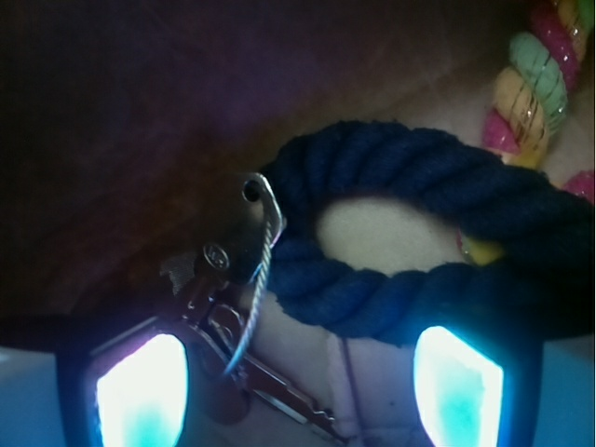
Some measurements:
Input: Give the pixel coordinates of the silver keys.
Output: (234,280)
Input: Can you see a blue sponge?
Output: No
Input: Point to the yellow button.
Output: I can't answer that: there isn't a yellow button in the photo.
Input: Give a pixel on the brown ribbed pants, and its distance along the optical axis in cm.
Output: I don't see any brown ribbed pants in this image.
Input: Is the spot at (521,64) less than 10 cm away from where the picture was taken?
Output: Yes
